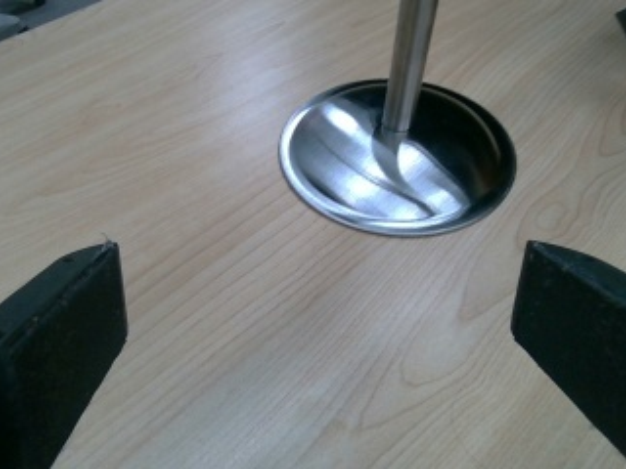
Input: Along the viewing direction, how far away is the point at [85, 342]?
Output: Its depth is about 7.4 centimeters.
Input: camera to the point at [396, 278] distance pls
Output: Approximately 22.1 centimeters.
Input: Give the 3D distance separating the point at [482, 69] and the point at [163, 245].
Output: They're about 26.9 centimeters apart.
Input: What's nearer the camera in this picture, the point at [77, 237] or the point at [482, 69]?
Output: The point at [77, 237] is closest.
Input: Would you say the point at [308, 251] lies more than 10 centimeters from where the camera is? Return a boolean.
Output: true
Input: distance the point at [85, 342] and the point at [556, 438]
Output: The distance is about 18.2 centimeters.
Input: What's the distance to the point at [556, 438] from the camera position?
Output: Looks like 17.7 centimeters.
